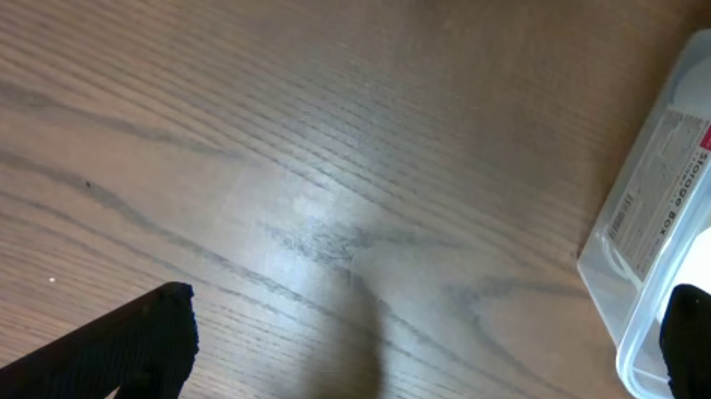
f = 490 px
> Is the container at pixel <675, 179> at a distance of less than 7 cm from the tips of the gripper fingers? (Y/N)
N
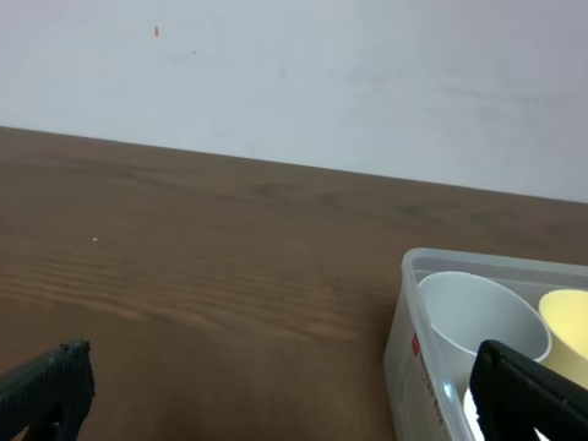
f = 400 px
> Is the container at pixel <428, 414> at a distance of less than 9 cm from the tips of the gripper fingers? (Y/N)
N
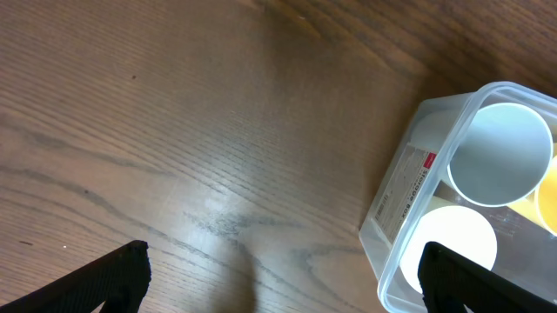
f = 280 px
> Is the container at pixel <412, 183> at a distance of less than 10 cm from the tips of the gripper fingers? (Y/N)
N
